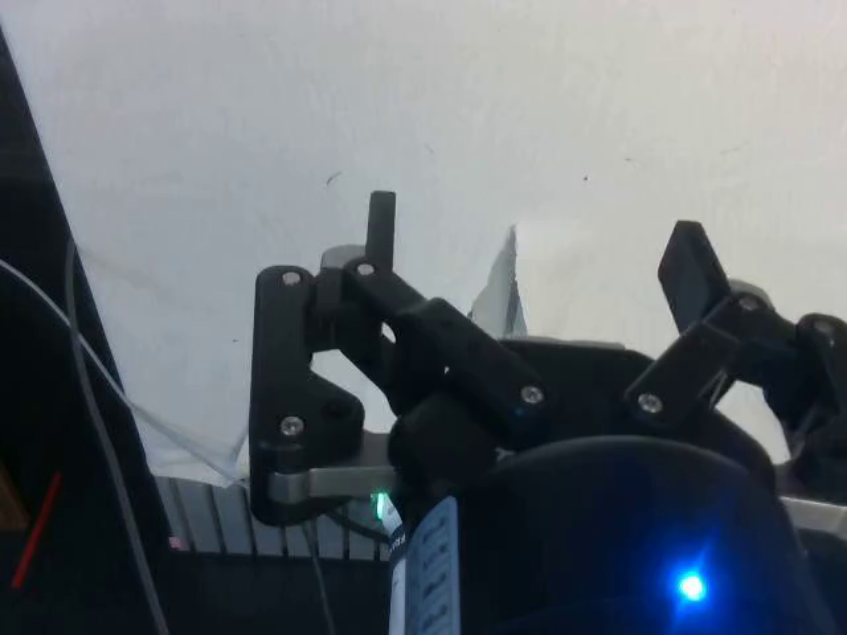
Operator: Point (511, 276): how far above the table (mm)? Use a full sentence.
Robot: Point (511, 276) is 18 millimetres above the table.
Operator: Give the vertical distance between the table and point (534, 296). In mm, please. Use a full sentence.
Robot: Measured up from the table, point (534, 296) is at 24 millimetres.
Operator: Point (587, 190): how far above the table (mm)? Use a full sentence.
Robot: Measured up from the table, point (587, 190) is at 0 millimetres.
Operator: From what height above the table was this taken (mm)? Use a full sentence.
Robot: The camera is 525 millimetres above the table.
